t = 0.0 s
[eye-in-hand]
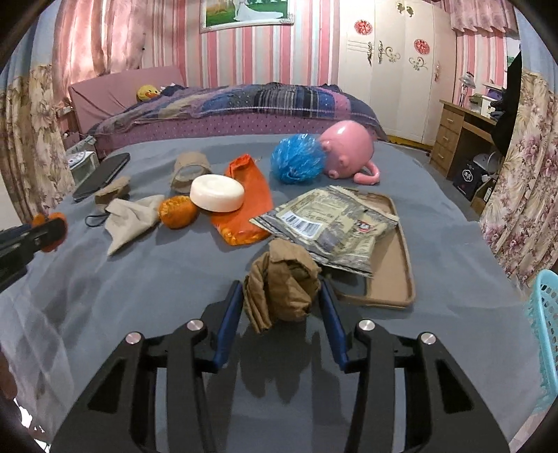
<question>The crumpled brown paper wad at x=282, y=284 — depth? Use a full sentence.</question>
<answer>Along the camera's viewing axis, the crumpled brown paper wad at x=282, y=284 is 10.5 cm out.</answer>
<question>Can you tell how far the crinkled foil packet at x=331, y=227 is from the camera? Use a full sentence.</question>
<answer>The depth of the crinkled foil packet at x=331, y=227 is 16.7 cm.</answer>
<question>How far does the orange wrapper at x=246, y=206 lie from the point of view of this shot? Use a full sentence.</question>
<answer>The camera is separated from the orange wrapper at x=246, y=206 by 22.3 cm.</answer>
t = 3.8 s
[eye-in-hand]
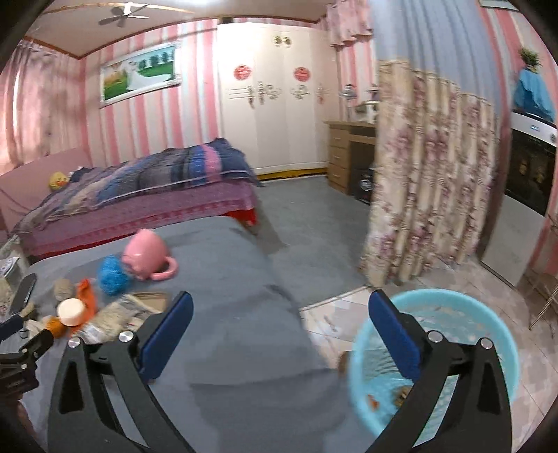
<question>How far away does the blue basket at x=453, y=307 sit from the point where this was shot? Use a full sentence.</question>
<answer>The camera's distance to the blue basket at x=453, y=307 comes out to 23.0 cm.</answer>
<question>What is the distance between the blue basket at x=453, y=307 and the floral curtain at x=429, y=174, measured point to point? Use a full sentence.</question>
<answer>Measured in 3D, the distance from the blue basket at x=453, y=307 to the floral curtain at x=429, y=174 is 60.6 cm.</answer>
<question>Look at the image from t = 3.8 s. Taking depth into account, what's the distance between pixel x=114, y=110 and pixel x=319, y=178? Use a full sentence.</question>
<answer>The real-world distance between pixel x=114, y=110 and pixel x=319, y=178 is approximately 311.9 cm.</answer>
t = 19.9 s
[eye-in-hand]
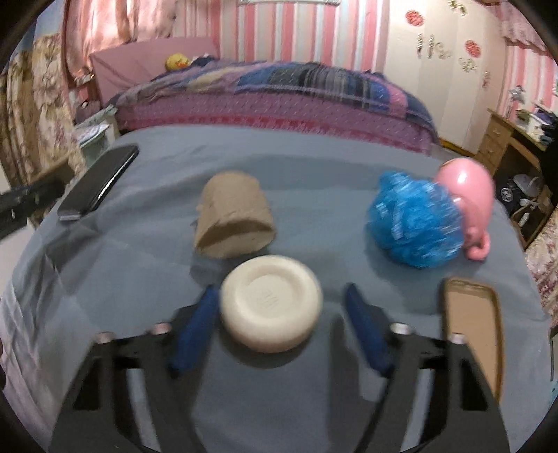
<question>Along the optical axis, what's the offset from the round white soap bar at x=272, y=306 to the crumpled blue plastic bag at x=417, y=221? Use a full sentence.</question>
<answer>The extra depth of the crumpled blue plastic bag at x=417, y=221 over the round white soap bar at x=272, y=306 is 2.4 cm.</answer>
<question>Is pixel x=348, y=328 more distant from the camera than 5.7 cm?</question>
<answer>yep</answer>
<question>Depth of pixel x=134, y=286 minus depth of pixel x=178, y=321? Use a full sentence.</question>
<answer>Along the optical axis, pixel x=134, y=286 is offset behind pixel x=178, y=321 by 5.1 cm.</answer>
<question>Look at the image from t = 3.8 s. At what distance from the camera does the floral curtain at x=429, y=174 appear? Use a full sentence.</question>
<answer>The distance from the camera to the floral curtain at x=429, y=174 is 64.8 cm.</answer>
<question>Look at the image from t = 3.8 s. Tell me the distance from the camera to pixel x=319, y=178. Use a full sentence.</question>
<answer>Seen from the camera, pixel x=319, y=178 lies at a depth of 263.1 cm.</answer>
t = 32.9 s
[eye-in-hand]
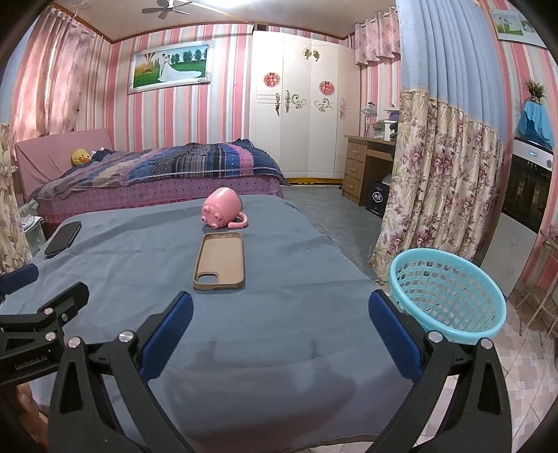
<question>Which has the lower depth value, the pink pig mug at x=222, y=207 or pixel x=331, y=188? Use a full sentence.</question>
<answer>Between pixel x=331, y=188 and the pink pig mug at x=222, y=207, the nearer to the camera turns out to be the pink pig mug at x=222, y=207.</answer>
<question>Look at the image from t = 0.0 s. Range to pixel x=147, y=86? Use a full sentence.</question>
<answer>From the lens, pixel x=147, y=86 is about 167.6 cm away.</answer>
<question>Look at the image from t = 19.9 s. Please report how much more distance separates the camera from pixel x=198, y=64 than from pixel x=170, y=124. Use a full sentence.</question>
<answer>Along the optical axis, pixel x=198, y=64 is offset behind pixel x=170, y=124 by 64.4 cm.</answer>
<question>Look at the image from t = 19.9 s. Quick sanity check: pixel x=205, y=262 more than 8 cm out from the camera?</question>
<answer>yep</answer>
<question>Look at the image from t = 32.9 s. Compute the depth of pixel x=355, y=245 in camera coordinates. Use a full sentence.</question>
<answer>Seen from the camera, pixel x=355, y=245 lies at a depth of 143.0 cm.</answer>
